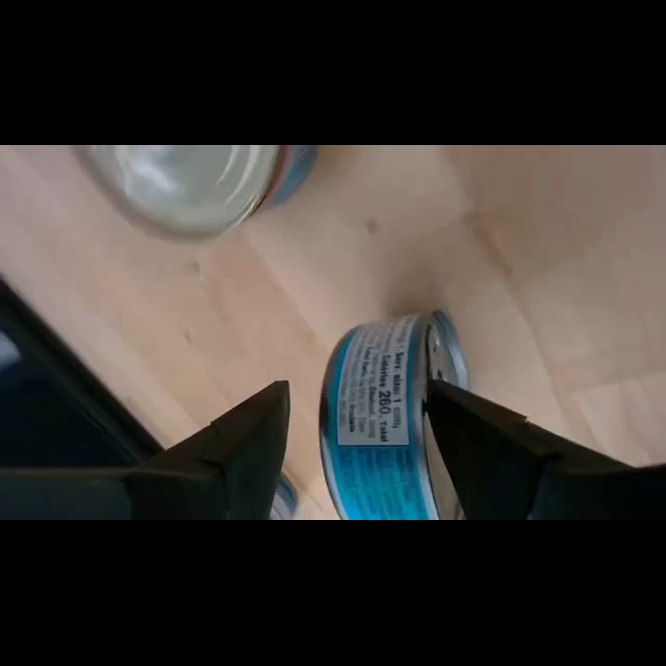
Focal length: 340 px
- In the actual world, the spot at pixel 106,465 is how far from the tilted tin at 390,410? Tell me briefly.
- Approximately 12.0 inches.
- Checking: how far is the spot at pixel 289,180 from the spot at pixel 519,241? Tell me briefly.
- It's about 3.5 inches.
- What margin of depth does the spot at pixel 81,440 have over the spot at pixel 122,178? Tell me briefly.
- Around 6.3 inches, I think.
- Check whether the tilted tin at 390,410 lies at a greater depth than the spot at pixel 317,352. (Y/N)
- N
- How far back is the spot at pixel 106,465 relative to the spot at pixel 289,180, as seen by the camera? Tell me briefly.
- 6.2 inches more distance.
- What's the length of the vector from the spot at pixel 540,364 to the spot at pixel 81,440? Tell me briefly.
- 13.5 inches or so.
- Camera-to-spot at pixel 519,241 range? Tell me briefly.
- Close to 4.9 inches.
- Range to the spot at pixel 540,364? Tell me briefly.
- About 5.7 inches.
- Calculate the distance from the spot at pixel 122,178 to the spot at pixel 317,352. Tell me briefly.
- I'd say 4.5 inches.
